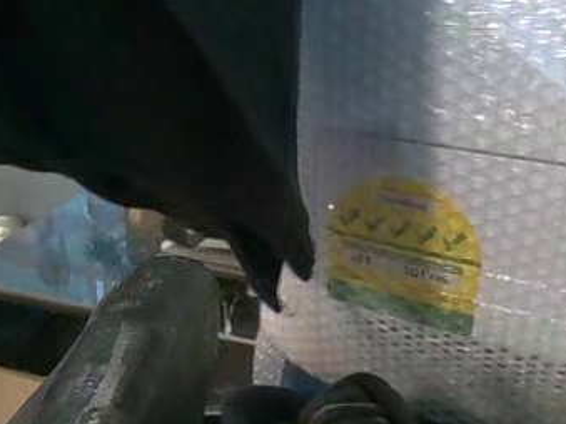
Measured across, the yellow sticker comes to 8.0 cm.
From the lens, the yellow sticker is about 33.9 cm away.
